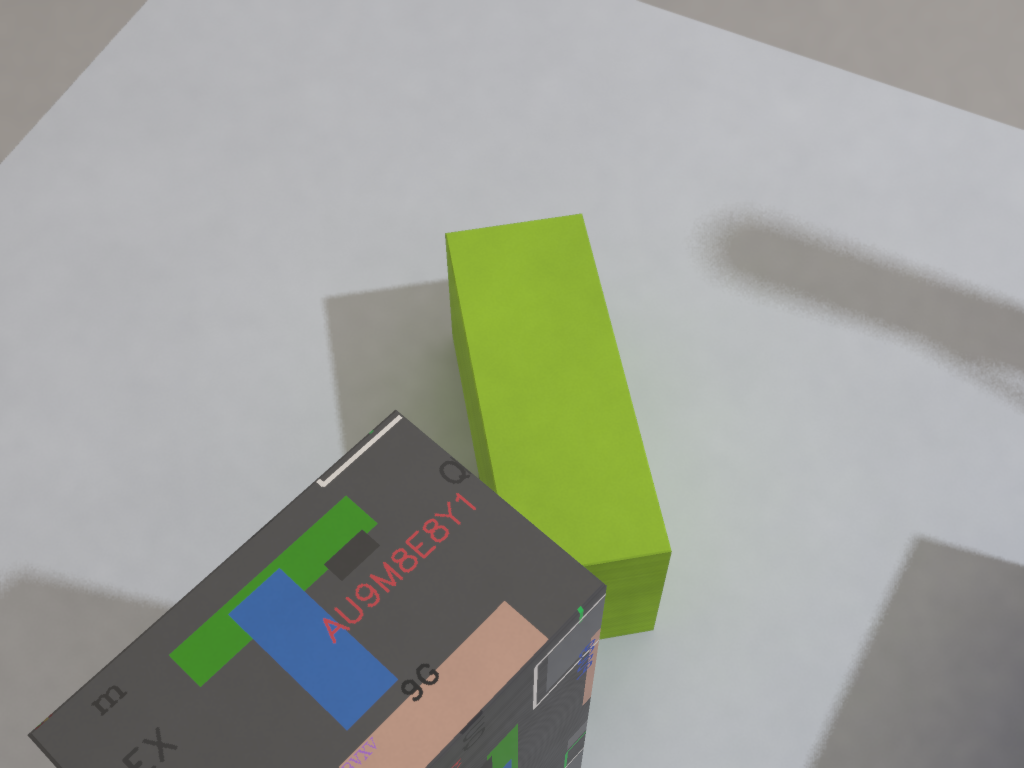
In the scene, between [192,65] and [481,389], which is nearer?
[481,389]

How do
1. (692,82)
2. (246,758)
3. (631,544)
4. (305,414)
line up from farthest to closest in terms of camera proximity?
(692,82)
(305,414)
(631,544)
(246,758)

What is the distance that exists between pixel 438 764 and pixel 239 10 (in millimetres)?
425

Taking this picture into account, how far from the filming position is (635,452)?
1.334ft

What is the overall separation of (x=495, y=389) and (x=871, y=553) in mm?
144

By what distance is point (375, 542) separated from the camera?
0.919ft

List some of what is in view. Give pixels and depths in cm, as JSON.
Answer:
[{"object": "block", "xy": [557, 405], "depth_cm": 41.5}]

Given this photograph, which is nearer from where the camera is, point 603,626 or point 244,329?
point 603,626

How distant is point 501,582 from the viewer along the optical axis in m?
0.28

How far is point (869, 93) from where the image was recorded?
0.57 metres

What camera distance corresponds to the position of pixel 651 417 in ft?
1.59

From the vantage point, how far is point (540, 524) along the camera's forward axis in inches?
15.52

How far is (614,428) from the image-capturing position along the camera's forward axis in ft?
1.35

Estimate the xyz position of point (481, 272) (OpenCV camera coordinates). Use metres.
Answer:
(-0.010, -0.036, 0.442)

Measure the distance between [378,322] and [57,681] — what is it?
0.17 metres

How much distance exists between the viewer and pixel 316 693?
0.863 ft

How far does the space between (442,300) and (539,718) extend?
23.7cm

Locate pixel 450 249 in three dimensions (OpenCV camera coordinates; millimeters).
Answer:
(-20, -44, 447)
